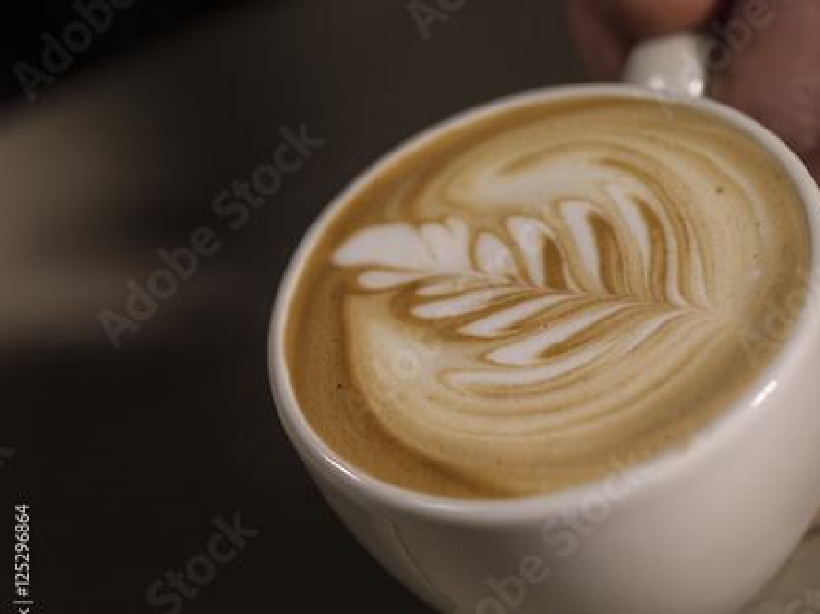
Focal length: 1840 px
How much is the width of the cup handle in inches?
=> 0.6 inches
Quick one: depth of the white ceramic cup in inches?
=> 10.8 inches
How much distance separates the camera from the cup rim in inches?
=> 10.7 inches
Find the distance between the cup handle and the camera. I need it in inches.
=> 13.9 inches
